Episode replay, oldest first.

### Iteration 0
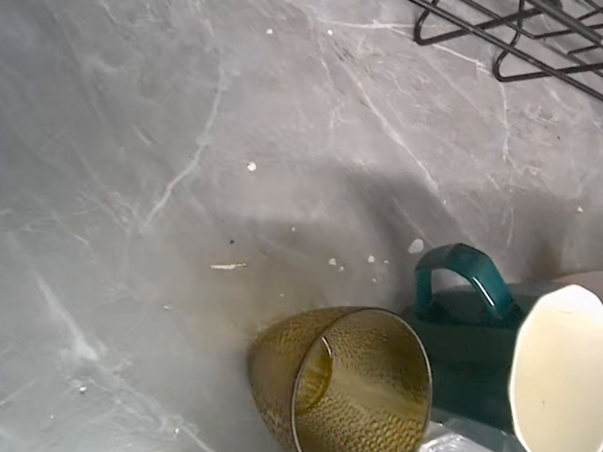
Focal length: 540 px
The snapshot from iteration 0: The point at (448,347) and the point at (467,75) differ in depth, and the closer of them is the point at (448,347).

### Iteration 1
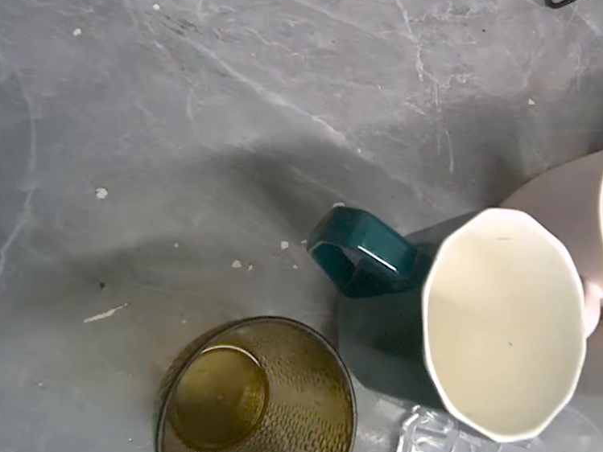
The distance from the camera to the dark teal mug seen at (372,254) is 8 inches.
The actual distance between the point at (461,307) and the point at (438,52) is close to 6 inches.
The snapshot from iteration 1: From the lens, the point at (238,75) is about 12 inches away.
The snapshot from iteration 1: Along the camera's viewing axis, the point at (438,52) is 14 inches out.
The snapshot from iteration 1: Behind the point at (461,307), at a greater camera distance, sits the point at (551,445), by 2 inches.
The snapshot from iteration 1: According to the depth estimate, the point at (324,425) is 9 inches from the camera.
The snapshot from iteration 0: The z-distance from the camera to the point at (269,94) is 12 inches.
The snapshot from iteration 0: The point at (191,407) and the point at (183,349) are 1 inch apart.
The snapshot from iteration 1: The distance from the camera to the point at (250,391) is 11 inches.
